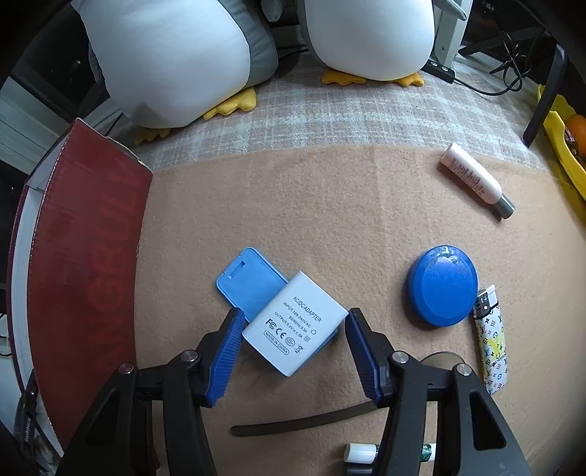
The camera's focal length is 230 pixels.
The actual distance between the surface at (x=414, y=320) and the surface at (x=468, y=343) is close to 1.9 in.
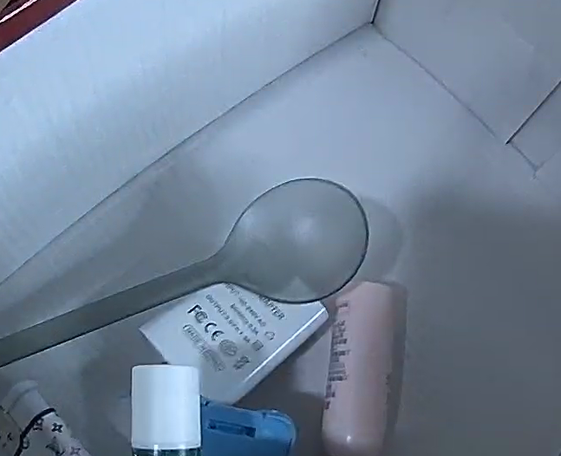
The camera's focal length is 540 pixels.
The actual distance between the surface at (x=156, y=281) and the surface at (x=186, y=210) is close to 1.1 in.
